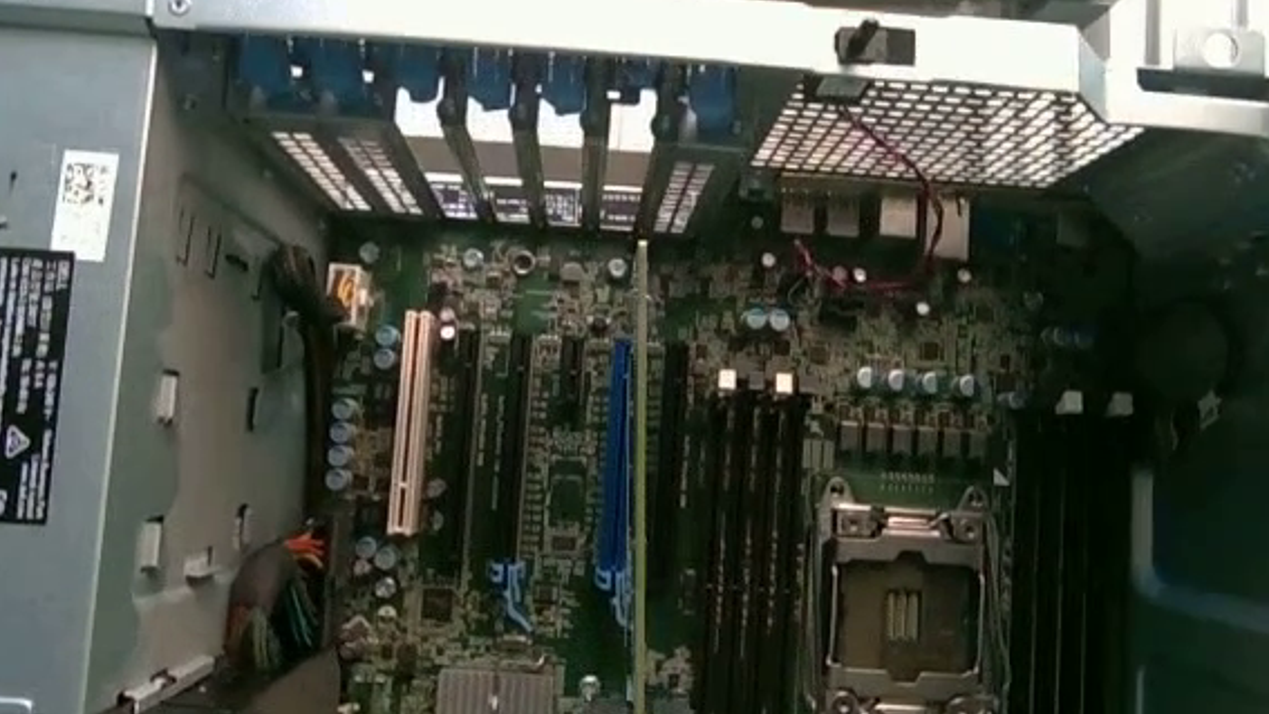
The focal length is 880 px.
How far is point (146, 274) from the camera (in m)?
0.22
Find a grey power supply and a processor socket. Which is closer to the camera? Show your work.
Grey power supply: at (16, 379), depth ≈ 20.4 cm
Processor socket: at (903, 614), depth ≈ 34.6 cm
Depths: 20.4 < 34.6
Closer: grey power supply
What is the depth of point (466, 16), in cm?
20.9
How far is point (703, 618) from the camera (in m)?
0.35
